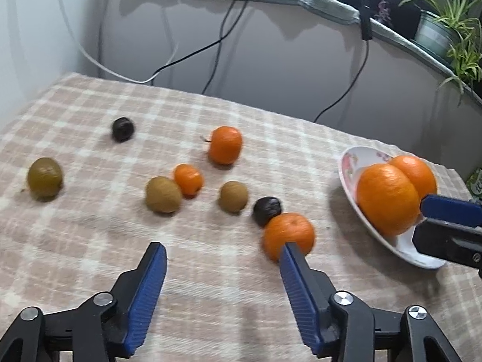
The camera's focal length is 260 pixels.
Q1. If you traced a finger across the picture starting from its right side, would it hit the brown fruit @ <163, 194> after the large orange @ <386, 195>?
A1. Yes.

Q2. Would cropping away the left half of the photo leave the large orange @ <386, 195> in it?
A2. Yes.

